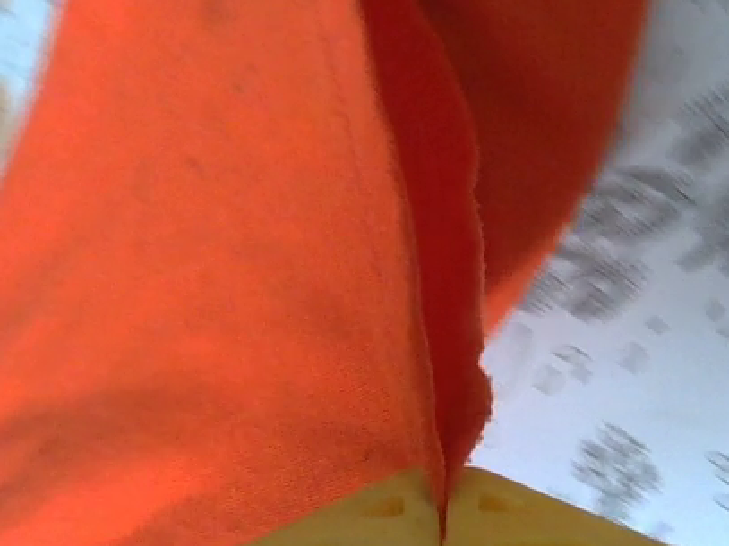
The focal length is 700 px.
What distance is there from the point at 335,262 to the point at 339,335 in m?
0.020

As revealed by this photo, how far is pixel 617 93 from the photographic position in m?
0.143

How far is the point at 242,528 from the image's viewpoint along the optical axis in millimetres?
216

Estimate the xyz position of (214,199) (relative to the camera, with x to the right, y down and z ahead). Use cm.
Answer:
(-4.5, -2.3, 21.8)

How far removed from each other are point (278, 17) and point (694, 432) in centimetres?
14.7

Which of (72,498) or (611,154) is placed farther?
(72,498)

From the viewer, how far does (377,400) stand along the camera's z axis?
0.594 ft

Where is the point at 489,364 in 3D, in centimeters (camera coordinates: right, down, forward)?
(3.1, 2.2, 17.1)

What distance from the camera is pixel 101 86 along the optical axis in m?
0.245

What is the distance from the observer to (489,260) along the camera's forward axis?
16.0 cm

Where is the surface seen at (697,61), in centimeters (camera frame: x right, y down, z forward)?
(6.8, -4.3, 13.4)

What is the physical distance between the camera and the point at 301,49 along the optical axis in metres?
0.187

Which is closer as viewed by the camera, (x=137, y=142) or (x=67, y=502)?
(x=137, y=142)

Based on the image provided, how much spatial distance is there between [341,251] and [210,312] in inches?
2.33

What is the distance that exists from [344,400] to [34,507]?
171mm

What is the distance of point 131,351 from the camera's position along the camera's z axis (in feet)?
0.825

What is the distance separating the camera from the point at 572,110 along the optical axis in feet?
0.482

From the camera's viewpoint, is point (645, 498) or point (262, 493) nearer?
point (645, 498)

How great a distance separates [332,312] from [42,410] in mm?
159

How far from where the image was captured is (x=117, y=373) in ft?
0.844

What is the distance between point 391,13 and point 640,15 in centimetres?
5.8

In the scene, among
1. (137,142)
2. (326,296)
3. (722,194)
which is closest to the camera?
(722,194)

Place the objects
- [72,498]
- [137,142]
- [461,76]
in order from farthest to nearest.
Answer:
[72,498]
[137,142]
[461,76]
